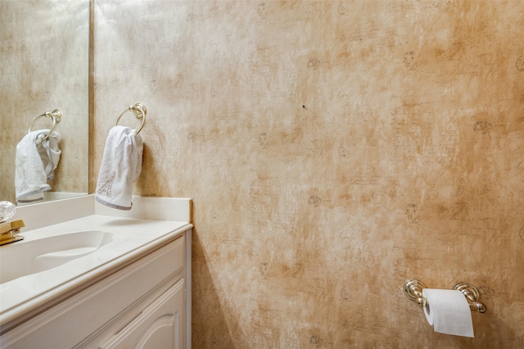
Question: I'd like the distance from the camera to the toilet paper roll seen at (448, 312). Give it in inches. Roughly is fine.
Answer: About 26 in.

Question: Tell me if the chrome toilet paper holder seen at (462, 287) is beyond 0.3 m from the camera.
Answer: Yes

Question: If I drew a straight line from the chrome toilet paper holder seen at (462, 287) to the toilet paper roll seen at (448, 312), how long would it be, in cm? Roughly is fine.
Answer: Somewhere around 10 cm.

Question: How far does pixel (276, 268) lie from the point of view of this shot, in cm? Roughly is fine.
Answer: 83 cm from the camera.

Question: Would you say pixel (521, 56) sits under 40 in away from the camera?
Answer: Yes

